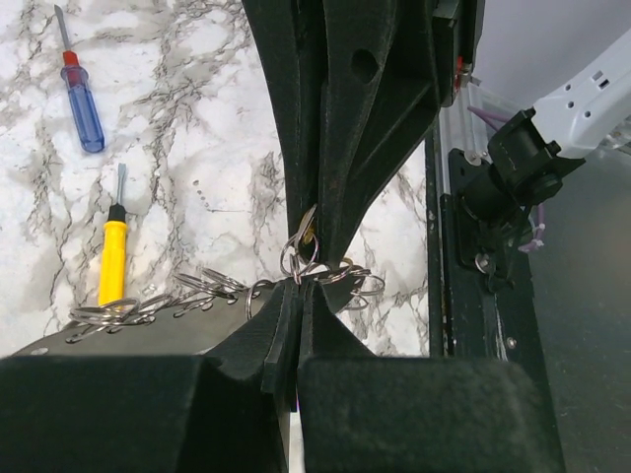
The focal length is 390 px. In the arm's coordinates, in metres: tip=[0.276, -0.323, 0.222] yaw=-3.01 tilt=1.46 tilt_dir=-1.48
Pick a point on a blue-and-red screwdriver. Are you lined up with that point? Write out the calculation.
Blue-and-red screwdriver: pixel (82, 96)
Going straight down, the gripper lands at: (230, 394)
Offset right in the image ~ -0.179 m
Offset up in the image ~ 0.257 m
Image right, in the arm's axes = (cos(yaw), sin(yaw)) = (cos(-3.01), sin(-3.01)) = (-0.991, -0.131)
Image up, in the arm's axes = (-sin(yaw), cos(yaw)) = (0.131, -0.991)
Move = offset right * image right + offset up * image up = -0.179 * (-0.991, -0.131) + 0.257 * (0.131, -0.991) = (0.211, -0.231) m
Goal = tip + move = (0.276, -0.323) + (0.211, -0.231) = (0.487, -0.554) m
Distance to move = sqrt(0.211**2 + (-0.231)**2) = 0.313 m
Lined up (within 0.02 m)? 0.313 >= 0.02, so no
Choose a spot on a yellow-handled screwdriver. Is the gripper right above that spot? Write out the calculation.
Yellow-handled screwdriver: pixel (113, 258)
Going straight down, the gripper lands at: (230, 394)
Offset right in the image ~ -0.109 m
Offset up in the image ~ 0.093 m
Image right, in the arm's axes = (cos(yaw), sin(yaw)) = (cos(-3.01), sin(-3.01)) = (-0.991, -0.131)
Image up, in the arm's axes = (-sin(yaw), cos(yaw)) = (0.131, -0.991)
Move = offset right * image right + offset up * image up = -0.109 * (-0.991, -0.131) + 0.093 * (0.131, -0.991) = (0.120, -0.078) m
Goal = tip + move = (0.276, -0.323) + (0.120, -0.078) = (0.396, -0.401) m
Distance to move = sqrt(0.120**2 + (-0.078)**2) = 0.143 m
Lined up (within 0.02 m)? 0.143 >= 0.02, so no
